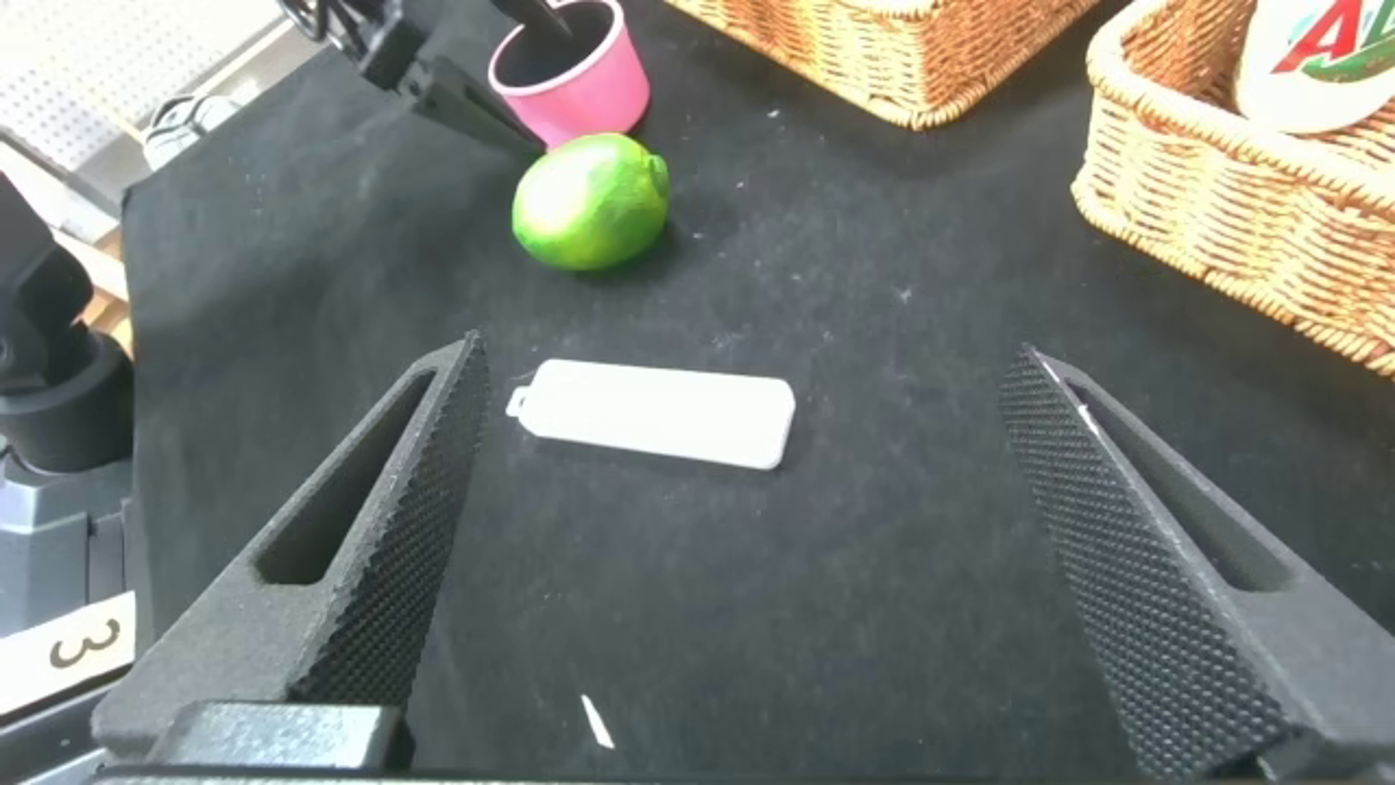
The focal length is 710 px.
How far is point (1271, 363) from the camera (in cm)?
23.8
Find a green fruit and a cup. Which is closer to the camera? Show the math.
Green fruit: pixel (593, 188), depth ~ 33.3 cm
Cup: pixel (574, 88), depth ~ 39.8 cm
Compare the depths: 33.3 < 39.8
Closer to the camera: green fruit
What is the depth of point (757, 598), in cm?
26.2
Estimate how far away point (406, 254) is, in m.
0.45
